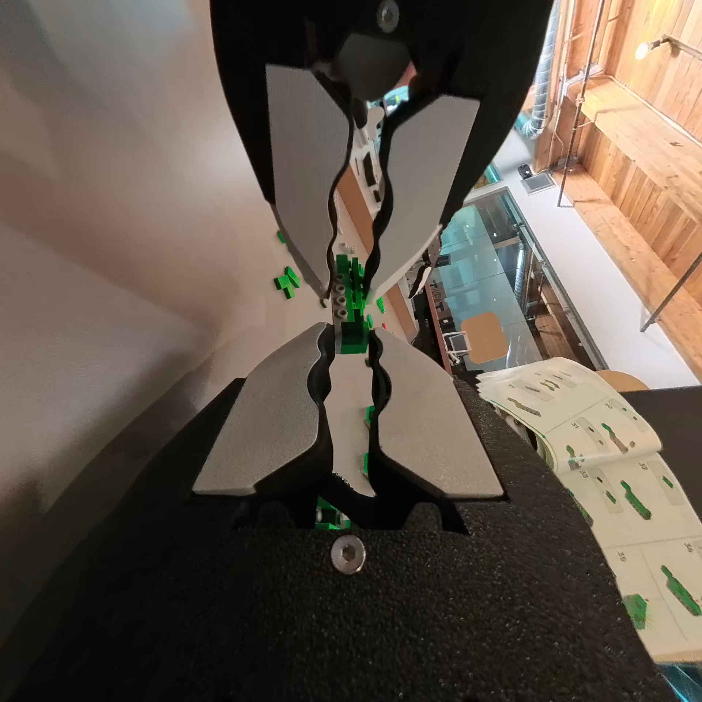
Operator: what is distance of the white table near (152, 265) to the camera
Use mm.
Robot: Approximately 112 millimeters.
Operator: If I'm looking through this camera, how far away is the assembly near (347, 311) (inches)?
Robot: Approximately 5.6 inches.
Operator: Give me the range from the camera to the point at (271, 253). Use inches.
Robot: Approximately 7.9 inches.
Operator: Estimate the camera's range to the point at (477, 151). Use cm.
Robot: Approximately 10.2 centimeters.
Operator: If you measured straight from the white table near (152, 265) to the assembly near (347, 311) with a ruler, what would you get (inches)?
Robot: Approximately 3.2 inches.
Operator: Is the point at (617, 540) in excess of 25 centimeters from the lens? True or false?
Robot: True.
